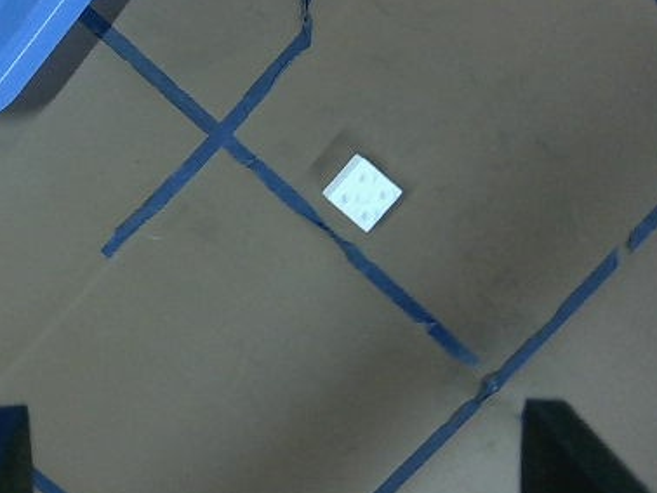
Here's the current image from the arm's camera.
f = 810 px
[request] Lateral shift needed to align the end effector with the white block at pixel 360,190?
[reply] 0.074 m to the right
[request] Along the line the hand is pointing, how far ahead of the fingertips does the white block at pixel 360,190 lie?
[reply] approx. 0.314 m
